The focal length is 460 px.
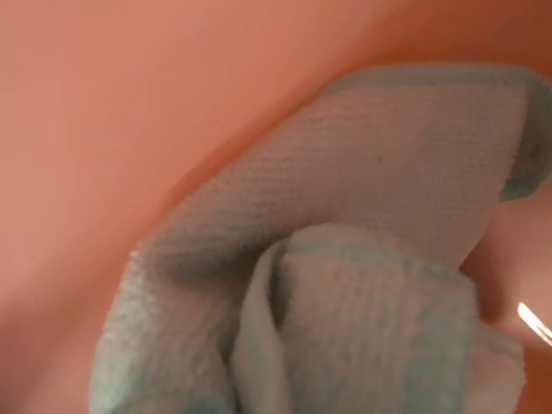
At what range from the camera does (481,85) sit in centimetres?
8.8

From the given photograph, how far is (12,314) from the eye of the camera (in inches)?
2.33

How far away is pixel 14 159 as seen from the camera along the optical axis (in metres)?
0.049

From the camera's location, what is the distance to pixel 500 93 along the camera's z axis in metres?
0.090
